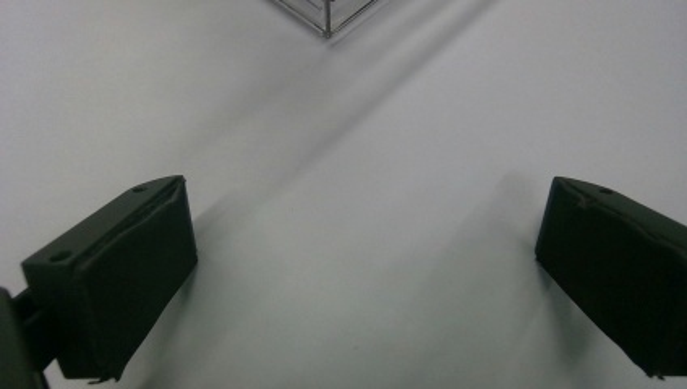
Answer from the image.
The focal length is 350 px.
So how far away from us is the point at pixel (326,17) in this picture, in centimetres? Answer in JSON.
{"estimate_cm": 12.3}
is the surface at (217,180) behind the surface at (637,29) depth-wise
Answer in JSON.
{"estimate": false}
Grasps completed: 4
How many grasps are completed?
4 grasps are completed.
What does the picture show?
Two black gripper fingers are held open over a mostly empty white surface, with the corner of a metal wire object at the top edge.
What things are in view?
Two black gripper fingers, a plain white surface and part of a metal wire object are in view.
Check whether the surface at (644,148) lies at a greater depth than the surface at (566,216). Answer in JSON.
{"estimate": true}
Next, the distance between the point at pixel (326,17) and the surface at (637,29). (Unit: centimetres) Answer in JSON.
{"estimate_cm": 11.6}
